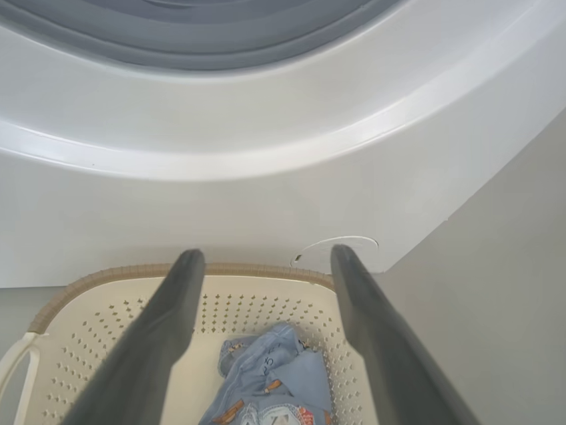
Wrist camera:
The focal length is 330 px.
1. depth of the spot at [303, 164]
0.258 meters.
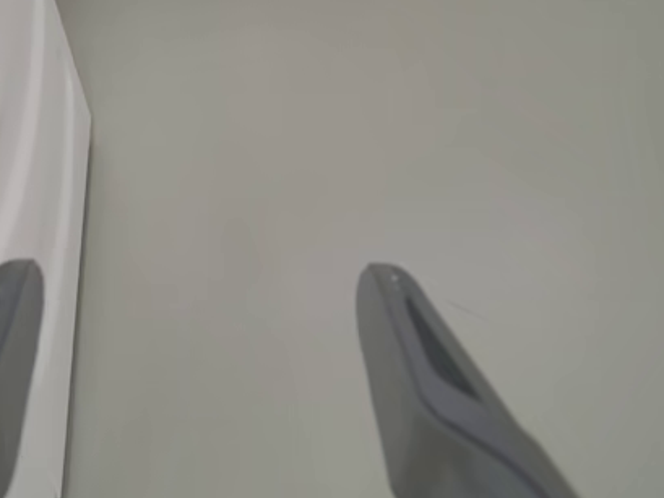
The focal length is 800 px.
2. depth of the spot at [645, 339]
0.559 meters.
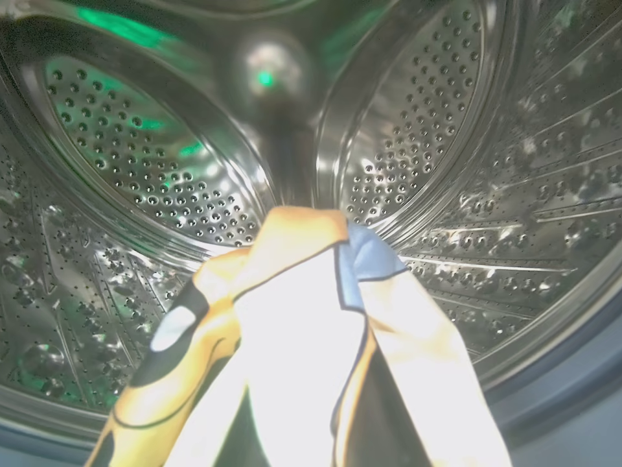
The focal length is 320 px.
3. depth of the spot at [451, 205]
0.386 meters.
